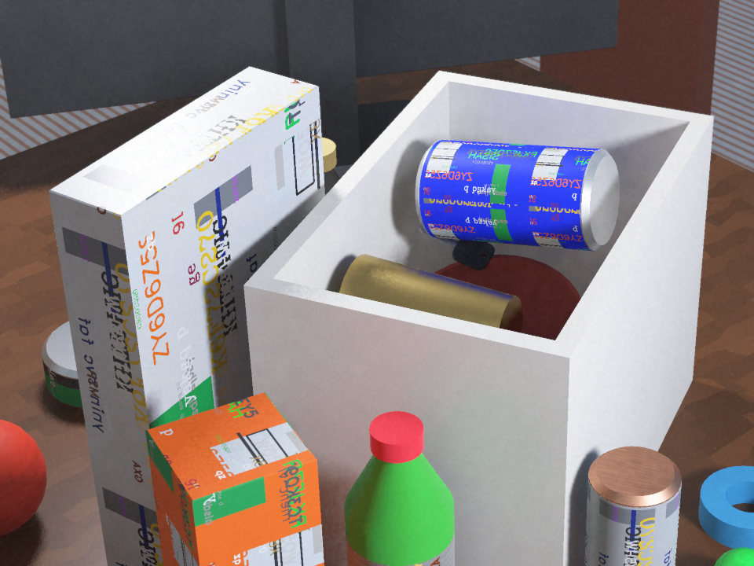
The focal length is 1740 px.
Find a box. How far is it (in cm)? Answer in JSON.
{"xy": [177, 273], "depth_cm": 101.8}
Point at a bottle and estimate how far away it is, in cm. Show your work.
Pixel: (399, 501)
Opposite edges: (351, 488), (448, 488)
Size in pixels = 448 - 351 = 97 px
Physical size: about 5.5 cm
Distance from the camera = focal length * physical size / size in pixels = 1740 * 5.5 / 97 = 98.7 cm
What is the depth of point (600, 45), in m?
1.578
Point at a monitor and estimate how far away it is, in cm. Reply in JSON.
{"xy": [277, 39], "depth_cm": 151.3}
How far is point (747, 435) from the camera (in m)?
1.235
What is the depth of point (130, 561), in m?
1.122
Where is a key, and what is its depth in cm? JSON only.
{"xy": [467, 251], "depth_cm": 117.9}
